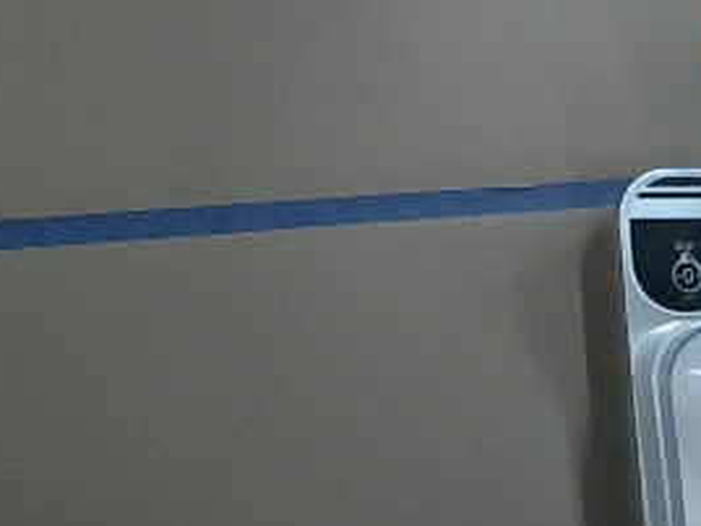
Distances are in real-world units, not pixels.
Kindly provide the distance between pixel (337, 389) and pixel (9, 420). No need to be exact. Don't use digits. One hundred six millimetres.
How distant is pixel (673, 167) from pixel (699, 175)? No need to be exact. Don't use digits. Eighteen millimetres.
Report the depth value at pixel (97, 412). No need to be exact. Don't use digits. Four hundred three millimetres.
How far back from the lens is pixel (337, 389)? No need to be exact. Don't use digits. Four hundred eighteen millimetres.
